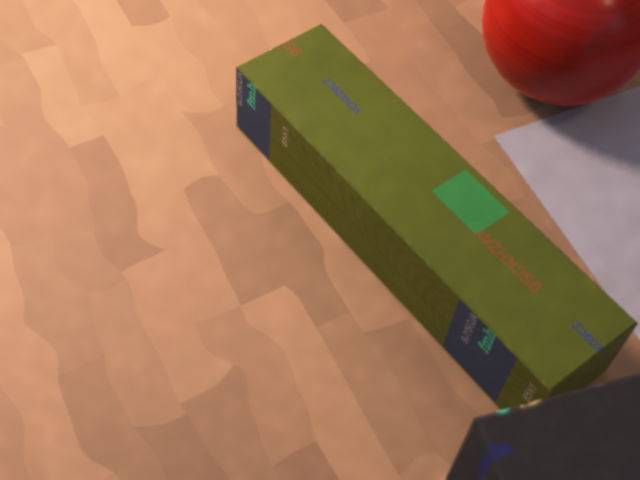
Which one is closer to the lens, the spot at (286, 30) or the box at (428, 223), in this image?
The box at (428, 223)

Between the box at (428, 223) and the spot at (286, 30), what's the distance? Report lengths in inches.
5.9 inches

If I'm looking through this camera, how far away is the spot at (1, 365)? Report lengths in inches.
14.3 inches

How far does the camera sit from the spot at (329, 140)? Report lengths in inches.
15.1 inches

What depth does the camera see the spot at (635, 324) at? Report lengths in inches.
13.6 inches

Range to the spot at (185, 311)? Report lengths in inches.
15.0 inches

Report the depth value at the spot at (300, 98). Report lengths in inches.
15.5 inches

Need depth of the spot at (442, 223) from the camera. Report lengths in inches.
14.3 inches

